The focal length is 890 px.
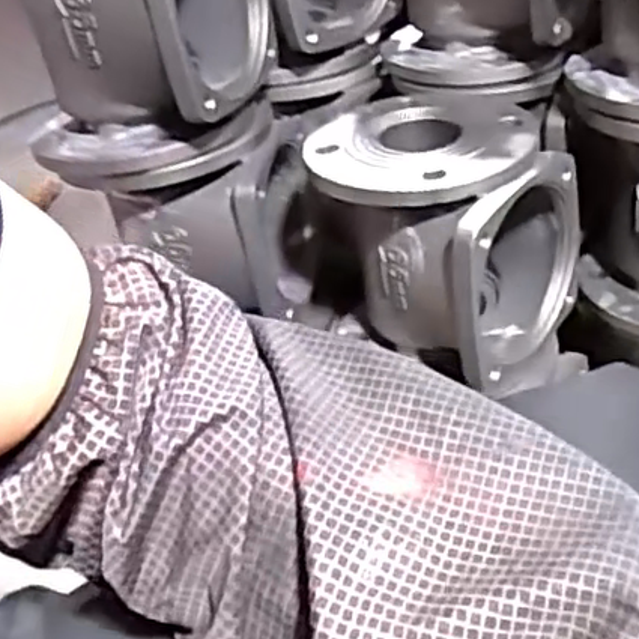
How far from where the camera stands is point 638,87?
2.121 ft

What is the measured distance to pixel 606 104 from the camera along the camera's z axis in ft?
2.119

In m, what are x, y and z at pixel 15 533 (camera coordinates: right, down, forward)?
(-0.084, 0.059, 0.278)

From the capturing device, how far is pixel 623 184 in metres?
0.725

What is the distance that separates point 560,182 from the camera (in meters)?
0.642

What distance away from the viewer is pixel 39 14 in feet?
2.169

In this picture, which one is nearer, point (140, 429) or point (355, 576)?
point (355, 576)

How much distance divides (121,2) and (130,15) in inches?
0.41

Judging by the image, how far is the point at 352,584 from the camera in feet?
0.789

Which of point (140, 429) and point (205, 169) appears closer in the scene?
point (140, 429)

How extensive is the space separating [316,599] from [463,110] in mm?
540

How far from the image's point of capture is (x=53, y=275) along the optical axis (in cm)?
26.6

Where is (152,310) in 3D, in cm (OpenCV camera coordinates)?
(-4.8, -0.4, 27.4)

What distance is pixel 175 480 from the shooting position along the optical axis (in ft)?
0.895

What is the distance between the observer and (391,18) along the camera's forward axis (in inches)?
32.55

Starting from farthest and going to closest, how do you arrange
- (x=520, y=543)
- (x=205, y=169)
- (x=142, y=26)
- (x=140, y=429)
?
(x=205, y=169) > (x=142, y=26) > (x=140, y=429) > (x=520, y=543)

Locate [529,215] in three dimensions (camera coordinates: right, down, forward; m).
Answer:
(0.174, -0.086, 0.715)

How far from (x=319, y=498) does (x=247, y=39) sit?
0.545m

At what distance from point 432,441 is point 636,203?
0.498 metres

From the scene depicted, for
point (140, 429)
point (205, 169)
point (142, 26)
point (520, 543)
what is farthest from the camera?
point (205, 169)

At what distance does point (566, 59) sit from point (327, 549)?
23.38 inches

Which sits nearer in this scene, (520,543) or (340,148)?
(520,543)

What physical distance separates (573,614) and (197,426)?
0.115 meters
